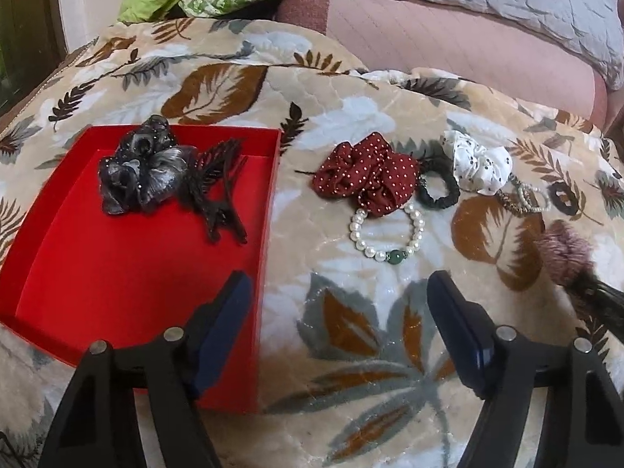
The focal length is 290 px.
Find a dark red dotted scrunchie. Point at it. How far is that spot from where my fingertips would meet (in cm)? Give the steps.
Where the fingertips would meet: at (339, 274), depth ≈ 13.1 cm
Dark red dotted scrunchie: at (380, 177), depth ≈ 25.0 cm
Ahead = object depth - fingertip depth = 25.0 - 13.1 = 11.9 cm
Right of the fingertips ≈ 3.5 cm
Down from the fingertips ≈ -5.4 cm
Distance = √(ahead² + right² + down²) = √(11.9² + 3.5² + (-5.4)²) = 13.5 cm
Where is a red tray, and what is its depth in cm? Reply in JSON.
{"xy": [132, 287], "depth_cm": 16.9}
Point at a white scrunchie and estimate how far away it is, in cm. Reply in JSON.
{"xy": [479, 169], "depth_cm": 27.3}
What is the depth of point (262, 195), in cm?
25.0
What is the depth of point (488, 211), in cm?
28.0
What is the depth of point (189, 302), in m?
0.173
